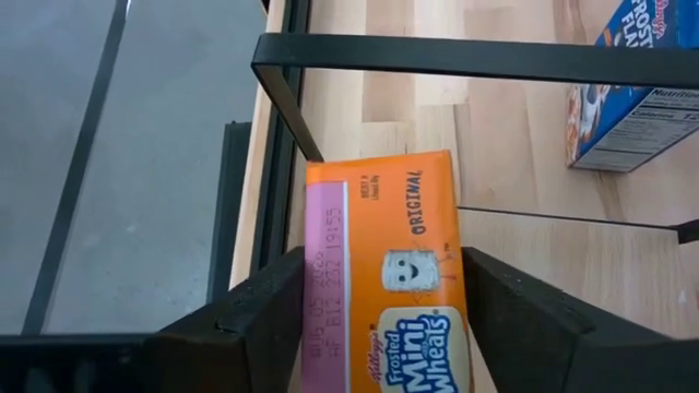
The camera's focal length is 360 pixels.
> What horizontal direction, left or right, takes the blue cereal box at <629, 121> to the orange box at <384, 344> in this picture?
left
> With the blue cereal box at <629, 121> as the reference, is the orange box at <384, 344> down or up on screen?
down
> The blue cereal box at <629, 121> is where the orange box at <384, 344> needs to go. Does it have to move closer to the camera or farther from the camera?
farther
